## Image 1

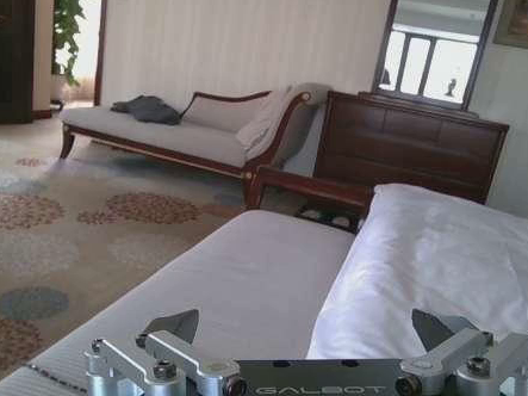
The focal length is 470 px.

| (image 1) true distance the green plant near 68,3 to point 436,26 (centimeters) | 383 |
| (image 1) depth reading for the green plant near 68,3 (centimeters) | 506 |
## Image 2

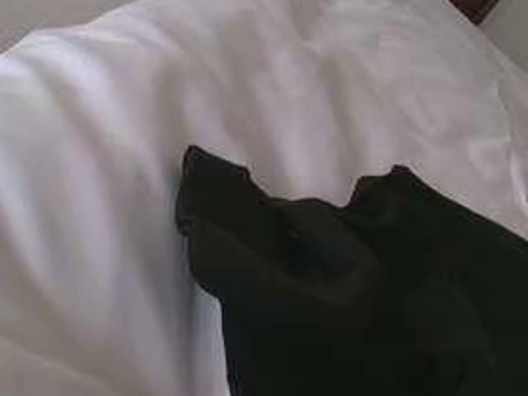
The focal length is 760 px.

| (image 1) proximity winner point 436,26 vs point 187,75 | point 436,26 |
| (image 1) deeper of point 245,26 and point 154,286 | point 245,26 |
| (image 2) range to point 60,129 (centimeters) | 26 |
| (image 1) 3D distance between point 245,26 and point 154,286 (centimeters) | 303 |
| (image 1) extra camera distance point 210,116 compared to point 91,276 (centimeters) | 184 |
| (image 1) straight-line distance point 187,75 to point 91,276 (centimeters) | 237 |
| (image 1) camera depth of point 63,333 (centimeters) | 155 |
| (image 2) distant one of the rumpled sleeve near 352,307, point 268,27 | point 268,27 |
